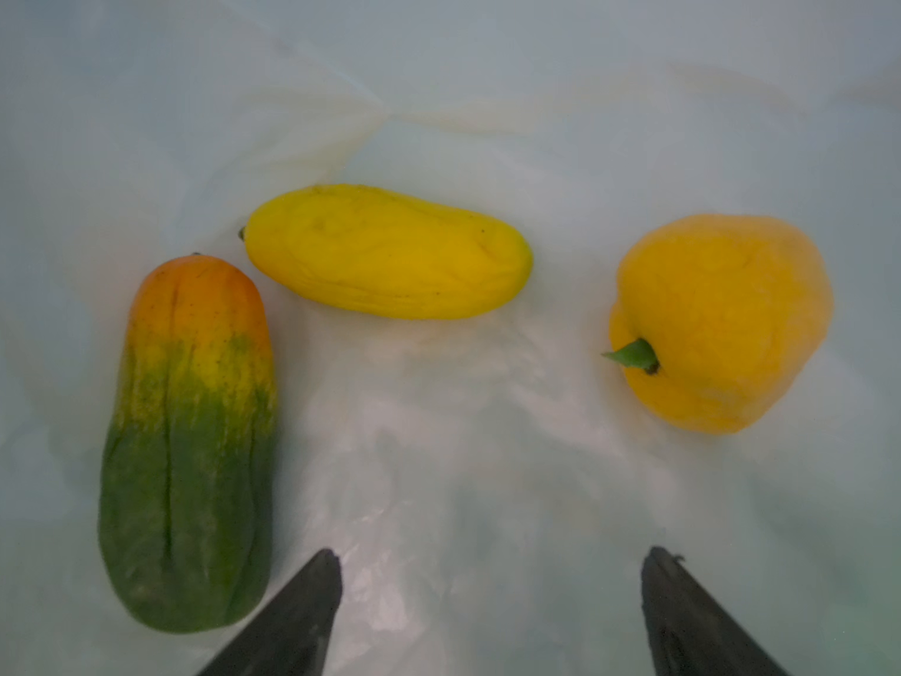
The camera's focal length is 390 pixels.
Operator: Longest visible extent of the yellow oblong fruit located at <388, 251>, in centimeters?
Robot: It comes to about 11.2cm.
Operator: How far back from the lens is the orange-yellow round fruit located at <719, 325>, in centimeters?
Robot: About 11.0cm from the camera.
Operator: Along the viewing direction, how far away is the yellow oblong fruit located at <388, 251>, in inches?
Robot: Estimated at 5.7in.
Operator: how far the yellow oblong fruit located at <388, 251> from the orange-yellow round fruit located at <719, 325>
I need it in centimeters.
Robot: Just about 10.9cm.
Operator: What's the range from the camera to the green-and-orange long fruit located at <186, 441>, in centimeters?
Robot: About 13.1cm from the camera.
